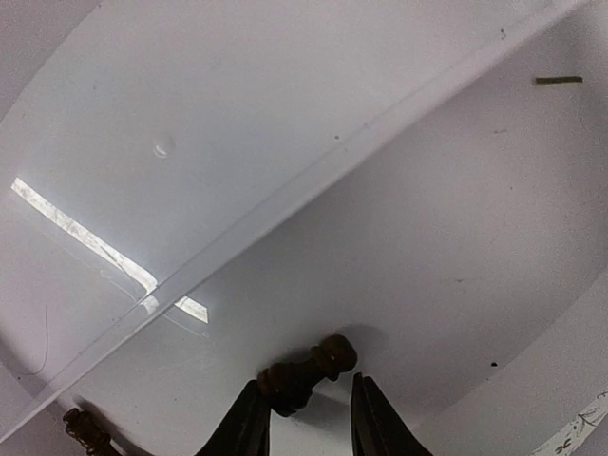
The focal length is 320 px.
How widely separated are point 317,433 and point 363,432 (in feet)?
0.105

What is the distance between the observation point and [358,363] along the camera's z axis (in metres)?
0.094

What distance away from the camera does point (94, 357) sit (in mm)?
90

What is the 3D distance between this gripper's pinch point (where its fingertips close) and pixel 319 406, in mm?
10

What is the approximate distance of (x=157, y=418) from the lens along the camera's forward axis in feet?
0.317

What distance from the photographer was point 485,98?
0.077m

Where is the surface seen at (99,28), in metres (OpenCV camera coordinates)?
(-0.058, -0.056, 0.067)

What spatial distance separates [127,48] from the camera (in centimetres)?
6.9

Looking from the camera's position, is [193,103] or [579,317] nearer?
[193,103]

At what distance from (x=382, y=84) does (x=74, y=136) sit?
0.086 m

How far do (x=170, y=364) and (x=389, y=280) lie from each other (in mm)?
73

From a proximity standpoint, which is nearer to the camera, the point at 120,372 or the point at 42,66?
the point at 42,66

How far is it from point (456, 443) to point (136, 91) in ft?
0.572

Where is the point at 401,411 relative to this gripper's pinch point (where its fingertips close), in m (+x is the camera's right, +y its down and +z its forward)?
(0.033, 0.015, 0.007)

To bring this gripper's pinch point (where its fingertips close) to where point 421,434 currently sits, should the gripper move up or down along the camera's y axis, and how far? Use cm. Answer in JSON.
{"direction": "down", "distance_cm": 3.1}

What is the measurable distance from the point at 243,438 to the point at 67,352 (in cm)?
7.6

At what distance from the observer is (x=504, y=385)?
0.102 meters

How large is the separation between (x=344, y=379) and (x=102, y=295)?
80mm

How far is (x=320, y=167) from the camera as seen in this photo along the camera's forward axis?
79 millimetres

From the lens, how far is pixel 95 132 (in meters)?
0.074

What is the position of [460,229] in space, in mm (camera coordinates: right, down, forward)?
(44, 1, 85)

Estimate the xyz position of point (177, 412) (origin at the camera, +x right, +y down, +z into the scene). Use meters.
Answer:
(-0.046, 0.067, 0.096)

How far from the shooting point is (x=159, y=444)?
0.329 feet

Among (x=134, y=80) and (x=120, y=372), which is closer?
(x=134, y=80)

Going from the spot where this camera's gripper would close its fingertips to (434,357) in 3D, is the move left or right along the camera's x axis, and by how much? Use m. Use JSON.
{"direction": "right", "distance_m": 0.041}
